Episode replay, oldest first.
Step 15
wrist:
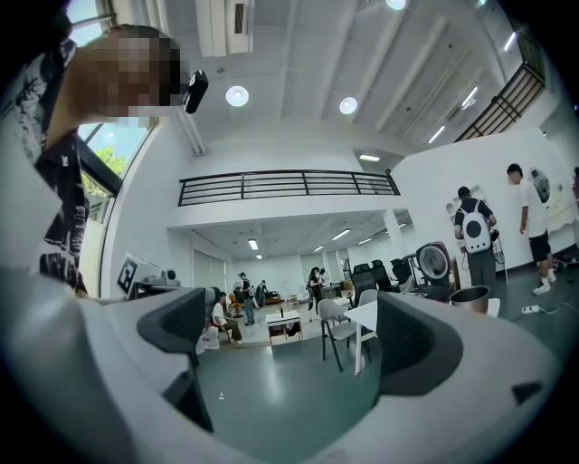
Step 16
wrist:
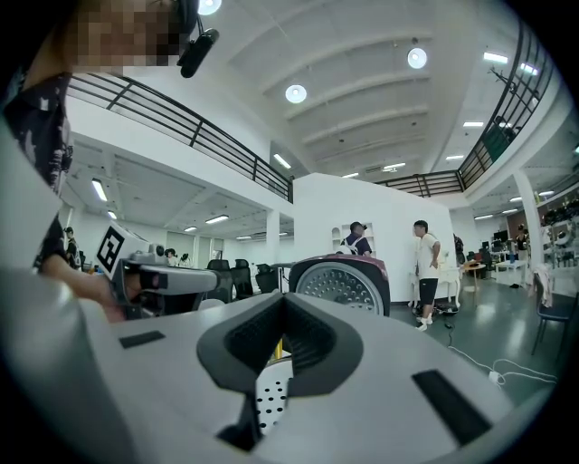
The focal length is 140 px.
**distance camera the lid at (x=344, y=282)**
approx. 0.29 meters

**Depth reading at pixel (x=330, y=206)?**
approx. 3.45 meters

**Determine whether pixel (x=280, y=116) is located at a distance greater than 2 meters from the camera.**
yes

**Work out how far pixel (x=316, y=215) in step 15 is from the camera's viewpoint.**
approx. 2.94 meters

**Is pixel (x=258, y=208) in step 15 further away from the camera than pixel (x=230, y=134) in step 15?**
no

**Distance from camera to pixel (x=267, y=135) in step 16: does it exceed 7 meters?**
no

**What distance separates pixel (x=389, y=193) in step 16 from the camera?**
approx. 2.78 meters

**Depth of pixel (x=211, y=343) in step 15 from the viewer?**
approx. 1.88 meters

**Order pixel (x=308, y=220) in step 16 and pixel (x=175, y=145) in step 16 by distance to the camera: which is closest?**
pixel (x=175, y=145) in step 16

